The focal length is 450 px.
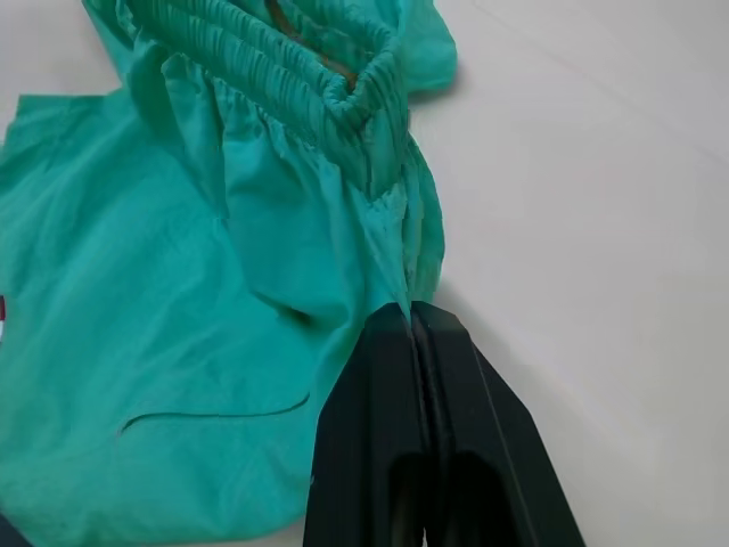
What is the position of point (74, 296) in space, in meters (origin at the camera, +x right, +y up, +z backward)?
(-0.132, -0.011, -0.204)

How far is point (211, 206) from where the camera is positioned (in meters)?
0.216

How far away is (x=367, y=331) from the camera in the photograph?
77mm

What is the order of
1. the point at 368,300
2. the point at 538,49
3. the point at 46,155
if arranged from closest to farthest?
the point at 368,300 < the point at 46,155 < the point at 538,49

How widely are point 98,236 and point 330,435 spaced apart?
206mm

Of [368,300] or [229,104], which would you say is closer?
[368,300]

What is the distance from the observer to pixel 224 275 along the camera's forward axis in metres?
0.201

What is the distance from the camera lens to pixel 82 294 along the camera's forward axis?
0.669 ft

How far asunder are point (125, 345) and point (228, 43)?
0.131 meters

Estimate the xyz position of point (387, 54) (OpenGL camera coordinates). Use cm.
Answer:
(0.6, 5.1, -10.5)

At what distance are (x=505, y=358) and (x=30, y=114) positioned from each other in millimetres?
290

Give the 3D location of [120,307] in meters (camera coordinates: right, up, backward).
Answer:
(-0.110, -0.016, -0.202)

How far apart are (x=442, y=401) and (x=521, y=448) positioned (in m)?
0.012

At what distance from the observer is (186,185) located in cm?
22.7

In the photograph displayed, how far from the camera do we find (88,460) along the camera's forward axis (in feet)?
0.560

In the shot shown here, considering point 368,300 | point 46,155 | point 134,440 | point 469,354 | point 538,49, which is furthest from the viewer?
point 538,49

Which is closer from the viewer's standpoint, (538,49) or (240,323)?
(240,323)

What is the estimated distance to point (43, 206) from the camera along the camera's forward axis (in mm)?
224

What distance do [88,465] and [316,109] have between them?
158 millimetres

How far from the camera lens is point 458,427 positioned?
0.060 m

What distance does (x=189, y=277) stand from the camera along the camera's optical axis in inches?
8.04

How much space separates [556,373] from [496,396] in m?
0.170

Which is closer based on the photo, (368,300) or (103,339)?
(368,300)
